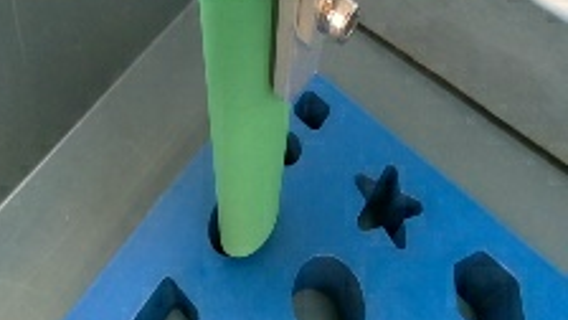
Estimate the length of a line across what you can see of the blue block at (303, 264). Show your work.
Actual span ≈ 27.0 cm
Edge pixels: (110, 264), (546, 264)
Apparent span = 546 - 110 = 436 px
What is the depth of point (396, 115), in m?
0.353
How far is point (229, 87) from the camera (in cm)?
13.4
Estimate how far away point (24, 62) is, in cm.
29.0
